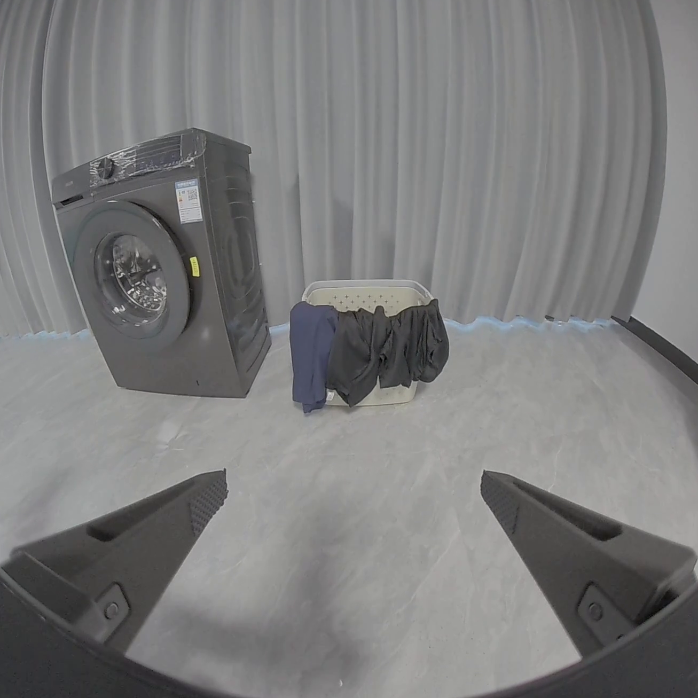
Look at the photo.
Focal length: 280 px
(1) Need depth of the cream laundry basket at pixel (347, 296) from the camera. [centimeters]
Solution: Depth: 97.2 cm.
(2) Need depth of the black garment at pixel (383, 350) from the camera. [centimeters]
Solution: Depth: 73.0 cm.
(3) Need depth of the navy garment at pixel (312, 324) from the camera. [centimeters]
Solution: Depth: 71.7 cm.
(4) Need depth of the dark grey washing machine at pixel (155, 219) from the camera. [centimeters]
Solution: Depth: 59.7 cm.
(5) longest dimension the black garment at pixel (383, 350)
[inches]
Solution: Roughly 12.8 in.
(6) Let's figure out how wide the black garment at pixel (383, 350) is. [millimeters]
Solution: I'd estimate 223 mm.
